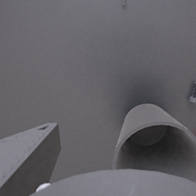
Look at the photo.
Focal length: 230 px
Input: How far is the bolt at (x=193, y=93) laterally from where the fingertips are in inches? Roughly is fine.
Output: Right 3 inches
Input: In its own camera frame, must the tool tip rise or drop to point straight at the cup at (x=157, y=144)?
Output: Down
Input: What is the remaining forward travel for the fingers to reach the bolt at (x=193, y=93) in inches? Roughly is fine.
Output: 6 inches
